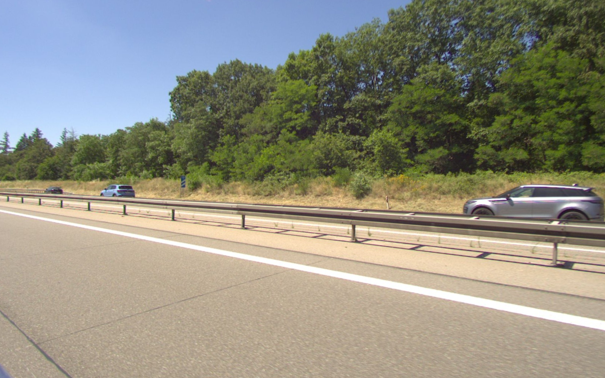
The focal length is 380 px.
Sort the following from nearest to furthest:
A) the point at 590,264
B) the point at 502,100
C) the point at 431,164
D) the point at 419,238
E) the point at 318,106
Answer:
the point at 590,264
the point at 419,238
the point at 502,100
the point at 431,164
the point at 318,106

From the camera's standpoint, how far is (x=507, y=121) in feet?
112

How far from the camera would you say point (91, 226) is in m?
12.5

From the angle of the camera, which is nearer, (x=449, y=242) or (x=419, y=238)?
(x=449, y=242)

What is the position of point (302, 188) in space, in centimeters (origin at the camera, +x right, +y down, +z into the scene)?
(-2, -4, 3680)

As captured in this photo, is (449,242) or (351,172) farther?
(351,172)

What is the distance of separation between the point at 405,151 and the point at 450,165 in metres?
7.60

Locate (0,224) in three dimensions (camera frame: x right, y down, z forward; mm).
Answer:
(-10794, 1238, 13021)

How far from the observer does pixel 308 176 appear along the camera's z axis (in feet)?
127

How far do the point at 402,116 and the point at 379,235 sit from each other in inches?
1416

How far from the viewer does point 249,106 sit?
57354mm

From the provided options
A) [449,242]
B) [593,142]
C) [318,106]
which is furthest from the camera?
[318,106]

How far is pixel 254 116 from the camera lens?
53.4 metres

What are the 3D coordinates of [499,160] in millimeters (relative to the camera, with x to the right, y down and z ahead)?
(18039, -2609, 35264)

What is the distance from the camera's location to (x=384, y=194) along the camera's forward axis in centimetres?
3112

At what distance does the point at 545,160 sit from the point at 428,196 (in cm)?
1552

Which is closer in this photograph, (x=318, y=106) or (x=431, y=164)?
(x=431, y=164)

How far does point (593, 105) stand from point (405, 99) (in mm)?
16652

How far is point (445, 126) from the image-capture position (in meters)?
40.8

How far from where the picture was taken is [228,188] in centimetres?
4455

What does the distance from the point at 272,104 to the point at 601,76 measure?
37.0 meters

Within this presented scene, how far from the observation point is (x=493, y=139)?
117 feet

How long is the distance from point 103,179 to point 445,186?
71.4 meters
